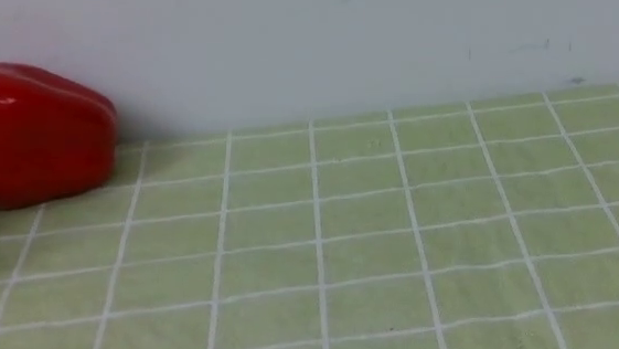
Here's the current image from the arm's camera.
Can you tell how far the spot at 179,76 is from the camera? -> Roughly 595 millimetres.
Estimate, in the real 3D scene, the distance from the spot at 591,198 to the spot at 179,76. -> Roughly 249 millimetres.
Camera-to-spot at 202,175 range? -> Roughly 565 millimetres.
Would you say the spot at 294,204 lies more than 300 millimetres from where the camera is? Yes or no? -> Yes.
Could you estimate how far the spot at 591,198 is from the camera? -> Roughly 493 millimetres.
Along the viewing direction, how far away is the spot at 533,85? -> Roughly 607 millimetres.
